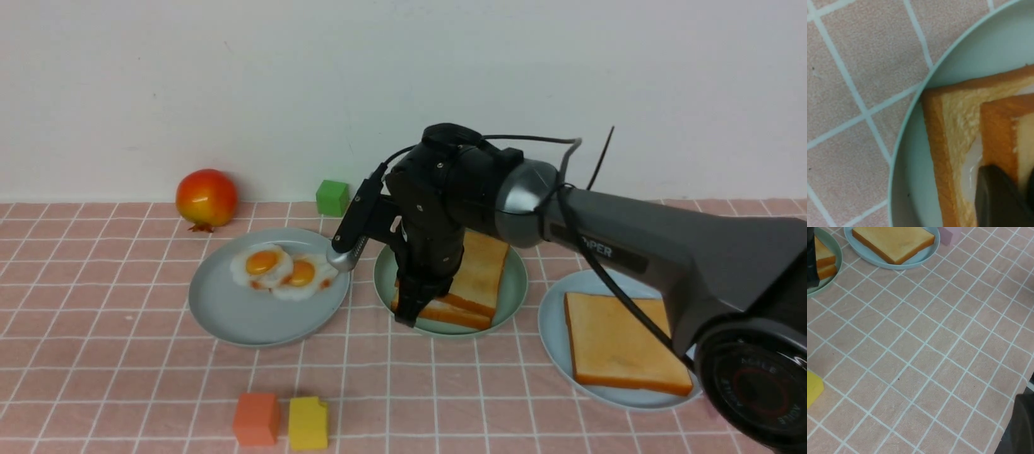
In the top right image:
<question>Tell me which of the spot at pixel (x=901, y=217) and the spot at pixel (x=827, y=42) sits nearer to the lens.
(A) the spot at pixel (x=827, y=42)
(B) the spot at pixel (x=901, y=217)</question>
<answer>A</answer>
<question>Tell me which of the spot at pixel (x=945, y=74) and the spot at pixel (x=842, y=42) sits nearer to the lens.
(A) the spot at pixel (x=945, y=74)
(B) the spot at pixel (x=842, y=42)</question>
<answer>B</answer>
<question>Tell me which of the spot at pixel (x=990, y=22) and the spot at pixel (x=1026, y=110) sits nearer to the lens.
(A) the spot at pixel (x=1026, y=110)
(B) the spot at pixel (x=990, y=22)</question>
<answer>A</answer>
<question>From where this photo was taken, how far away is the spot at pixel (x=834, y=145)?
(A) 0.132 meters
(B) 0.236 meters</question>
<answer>A</answer>
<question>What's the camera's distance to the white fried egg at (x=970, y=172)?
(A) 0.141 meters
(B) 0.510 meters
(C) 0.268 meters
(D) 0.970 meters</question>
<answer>A</answer>
